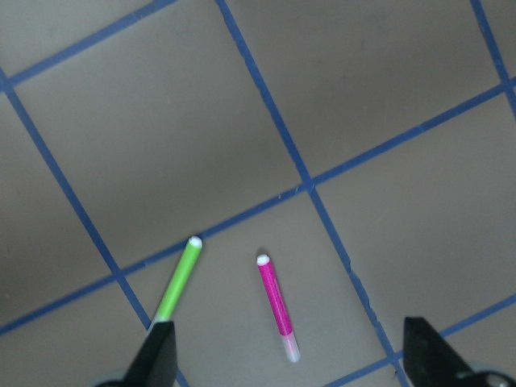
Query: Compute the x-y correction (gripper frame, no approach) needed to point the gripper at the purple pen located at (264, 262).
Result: Left: 0.8 cm / down: 4.8 cm.
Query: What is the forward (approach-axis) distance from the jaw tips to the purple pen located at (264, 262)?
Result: 25.6 cm.
